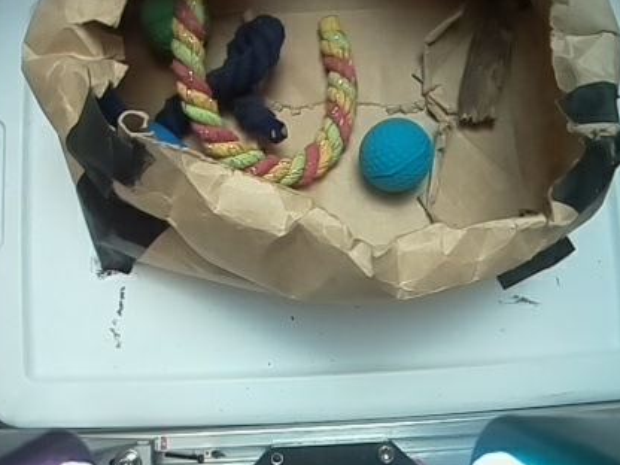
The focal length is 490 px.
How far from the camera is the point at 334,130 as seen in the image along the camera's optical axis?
0.296m

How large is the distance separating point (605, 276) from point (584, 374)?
6.1 cm

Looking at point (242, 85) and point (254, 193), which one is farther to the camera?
point (242, 85)

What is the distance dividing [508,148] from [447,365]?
0.442 ft

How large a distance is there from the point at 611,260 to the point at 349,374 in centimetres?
17.6

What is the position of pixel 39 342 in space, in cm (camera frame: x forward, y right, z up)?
(27.9, -16.4, -6.5)

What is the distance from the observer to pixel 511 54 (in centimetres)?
30.3

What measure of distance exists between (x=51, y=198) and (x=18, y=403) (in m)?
0.128

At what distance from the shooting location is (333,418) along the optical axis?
0.279m

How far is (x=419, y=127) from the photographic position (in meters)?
0.284

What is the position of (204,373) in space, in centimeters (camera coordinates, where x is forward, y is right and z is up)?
(28.0, -6.1, -8.2)

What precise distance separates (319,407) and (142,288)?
0.127 metres

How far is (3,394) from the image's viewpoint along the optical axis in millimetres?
273

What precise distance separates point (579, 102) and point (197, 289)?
213 millimetres

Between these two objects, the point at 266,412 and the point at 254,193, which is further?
the point at 266,412

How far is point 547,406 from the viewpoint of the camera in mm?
287

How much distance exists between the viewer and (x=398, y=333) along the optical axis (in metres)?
0.289

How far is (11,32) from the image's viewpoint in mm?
317

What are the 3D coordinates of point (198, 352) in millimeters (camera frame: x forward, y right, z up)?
(282, -65, -70)

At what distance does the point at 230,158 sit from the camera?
11.13 inches

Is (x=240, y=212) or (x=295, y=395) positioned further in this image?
(x=295, y=395)
